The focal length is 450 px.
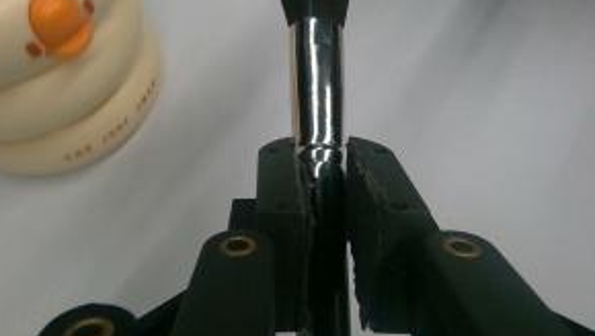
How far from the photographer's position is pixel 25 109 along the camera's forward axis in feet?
0.505

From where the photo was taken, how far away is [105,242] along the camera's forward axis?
0.645 ft

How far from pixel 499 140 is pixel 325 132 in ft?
0.535

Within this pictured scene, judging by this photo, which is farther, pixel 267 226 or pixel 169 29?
pixel 169 29

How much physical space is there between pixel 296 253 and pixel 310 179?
0.020m

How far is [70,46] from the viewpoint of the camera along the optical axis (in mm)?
139

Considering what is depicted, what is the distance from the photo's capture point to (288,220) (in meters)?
0.076

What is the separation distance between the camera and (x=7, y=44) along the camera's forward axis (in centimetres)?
12.9

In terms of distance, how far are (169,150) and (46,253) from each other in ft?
0.230

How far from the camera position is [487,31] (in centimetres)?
25.6

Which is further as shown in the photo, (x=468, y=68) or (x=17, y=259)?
(x=468, y=68)

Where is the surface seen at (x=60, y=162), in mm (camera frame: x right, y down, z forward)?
(-104, -2, 192)

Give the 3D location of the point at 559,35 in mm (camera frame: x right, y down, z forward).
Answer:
(151, -76, 257)

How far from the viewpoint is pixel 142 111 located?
0.673ft

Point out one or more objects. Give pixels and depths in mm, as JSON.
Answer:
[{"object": "cream ribbed cup", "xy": [3, 35], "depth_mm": 127}, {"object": "makeup brush", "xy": [314, 56], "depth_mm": 97}]

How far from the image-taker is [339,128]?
0.097 meters

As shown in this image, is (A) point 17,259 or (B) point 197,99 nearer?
(A) point 17,259
